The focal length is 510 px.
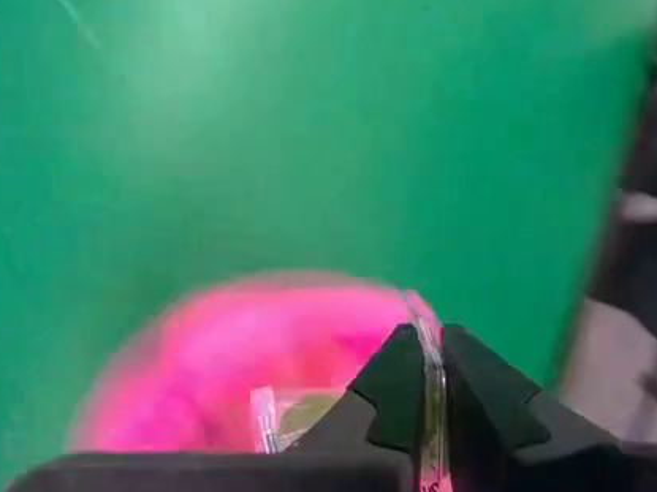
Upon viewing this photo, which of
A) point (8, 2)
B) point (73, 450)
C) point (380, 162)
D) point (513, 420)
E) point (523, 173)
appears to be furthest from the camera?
point (523, 173)

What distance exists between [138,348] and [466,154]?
0.216m

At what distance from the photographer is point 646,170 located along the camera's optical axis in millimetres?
379

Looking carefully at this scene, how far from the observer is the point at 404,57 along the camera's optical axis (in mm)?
293

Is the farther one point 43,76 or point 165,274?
point 165,274

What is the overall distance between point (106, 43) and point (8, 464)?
0.194 metres

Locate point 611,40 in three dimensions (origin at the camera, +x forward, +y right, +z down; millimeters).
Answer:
(352, 204, -149)

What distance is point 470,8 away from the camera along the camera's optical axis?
30.5cm

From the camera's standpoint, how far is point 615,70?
356 millimetres

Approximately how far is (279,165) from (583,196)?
22.7 cm

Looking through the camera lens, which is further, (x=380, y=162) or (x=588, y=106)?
(x=588, y=106)

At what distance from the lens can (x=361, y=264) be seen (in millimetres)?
298

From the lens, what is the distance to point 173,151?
0.255 metres

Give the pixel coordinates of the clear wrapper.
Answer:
(429, 344)

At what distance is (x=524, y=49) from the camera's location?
0.324m

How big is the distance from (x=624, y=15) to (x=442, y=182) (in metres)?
0.198

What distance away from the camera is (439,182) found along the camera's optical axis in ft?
1.021

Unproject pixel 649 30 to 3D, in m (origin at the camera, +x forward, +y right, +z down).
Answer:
(0.366, 0.243, -0.164)
